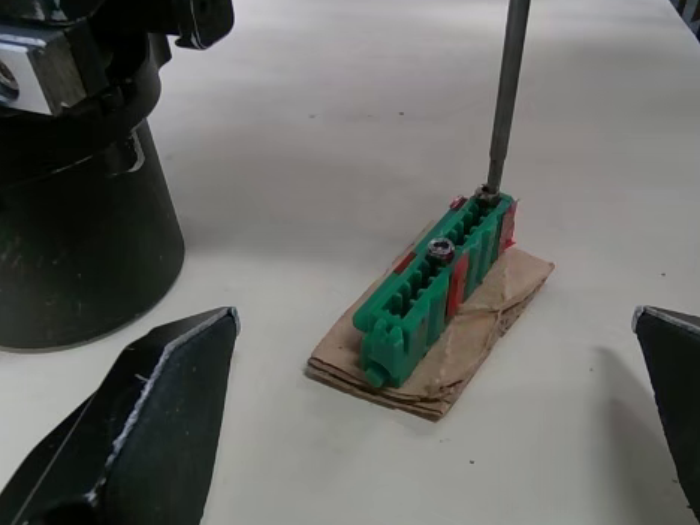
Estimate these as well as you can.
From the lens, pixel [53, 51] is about 8 cm away.
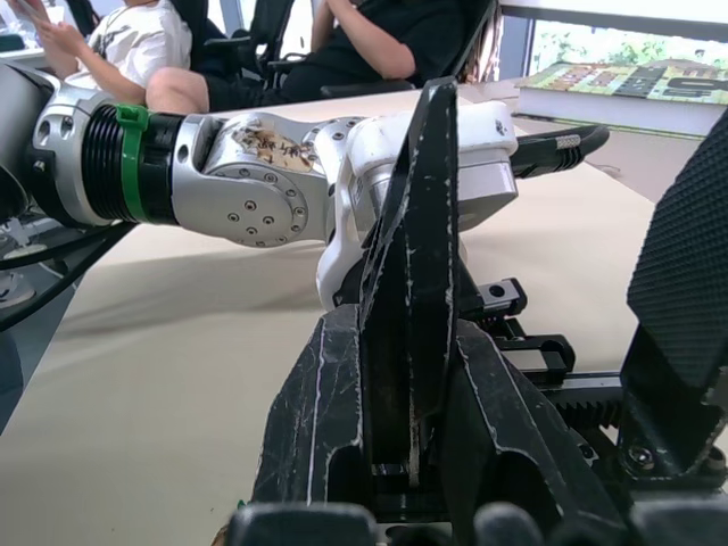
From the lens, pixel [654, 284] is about 8 cm away.
